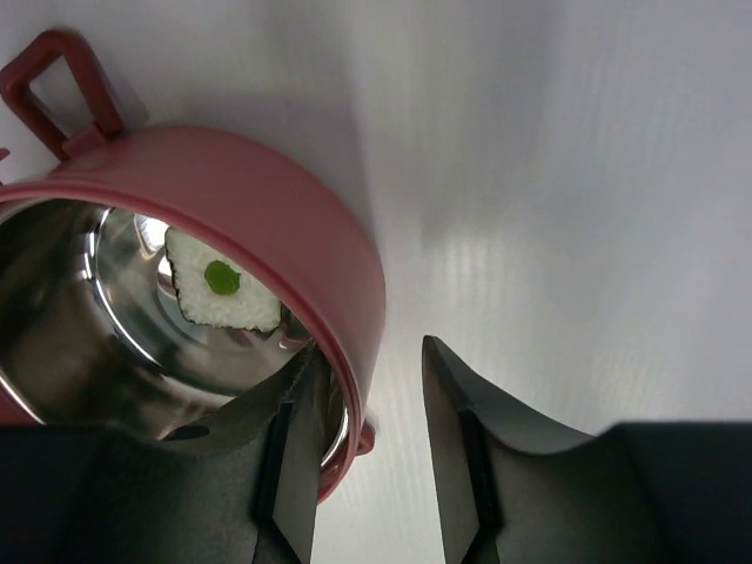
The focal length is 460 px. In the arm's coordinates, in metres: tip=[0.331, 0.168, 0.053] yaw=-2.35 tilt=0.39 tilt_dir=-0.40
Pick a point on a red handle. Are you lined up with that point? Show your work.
Red handle: at (55, 44)
Spot straight below the gripper: (375, 346)
Error right in the picture ≈ -0.112 m
Error up in the picture ≈ 0.088 m
Picture right, in the arm's axes = (cos(yaw), sin(yaw)) = (cos(-2.35), sin(-2.35)) = (-0.703, -0.711)
Picture up, in the arm's axes = (-sin(yaw), cos(yaw)) = (0.711, -0.703)
Move = error right × picture right + error up × picture up = -0.112 × (-0.703, -0.711) + 0.088 × (0.711, -0.703) = (0.141, 0.018) m
Goal = tip + move = (0.331, 0.168) + (0.141, 0.018) = (0.472, 0.186) m
Distance to move = √(0.141² + 0.018²) = 0.142 m
Lined up (within 0.02 m)? 0.142 ≥ 0.02, so no
